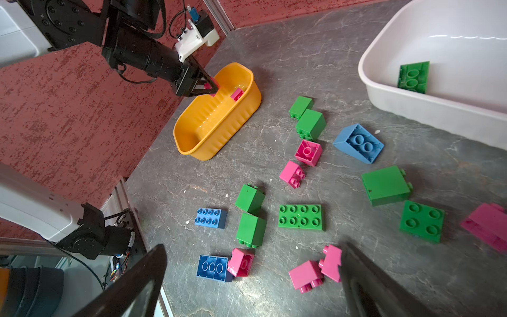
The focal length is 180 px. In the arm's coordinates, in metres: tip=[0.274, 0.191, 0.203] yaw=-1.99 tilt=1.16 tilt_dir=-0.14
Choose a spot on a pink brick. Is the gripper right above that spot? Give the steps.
Pink brick: pixel (305, 275)
Going straight down, the gripper lands at: (321, 271)
Error right in the picture ≈ -0.019 m
Error up in the picture ≈ -0.003 m
Picture right, in the arm's axes = (cos(yaw), sin(yaw)) = (cos(-1.99), sin(-1.99)) = (-0.407, -0.913)
Picture up, in the arm's axes = (-sin(yaw), cos(yaw)) = (0.913, -0.407)
Move = error right × picture right + error up × picture up = -0.019 × (-0.407, -0.913) + (-0.003) × (0.913, -0.407) = (0.005, 0.019) m
Goal = tip + move = (0.274, 0.191) + (0.005, 0.019) = (0.279, 0.210) m
Length of the move = √(0.005² + 0.019²) = 0.01965 m
Lined up (within 0.02 m)? 0.01965 < 0.02, so yes
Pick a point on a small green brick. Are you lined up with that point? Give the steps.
Small green brick: pixel (421, 223)
Going straight down, the gripper lands at: (321, 271)
Error right in the picture ≈ 0.109 m
Error up in the picture ≈ 0.036 m
Picture right, in the arm's axes = (cos(yaw), sin(yaw)) = (cos(-1.99), sin(-1.99)) = (-0.407, -0.913)
Picture up, in the arm's axes = (-sin(yaw), cos(yaw)) = (0.913, -0.407)
Move = error right × picture right + error up × picture up = 0.109 × (-0.407, -0.913) + 0.036 × (0.913, -0.407) = (-0.011, -0.114) m
Goal = tip + move = (0.274, 0.191) + (-0.011, -0.114) = (0.263, 0.077) m
Length of the move = √((-0.011)² + (-0.114)²) = 0.115 m
Lined up (within 0.02 m)? 0.115 ≥ 0.02, so no
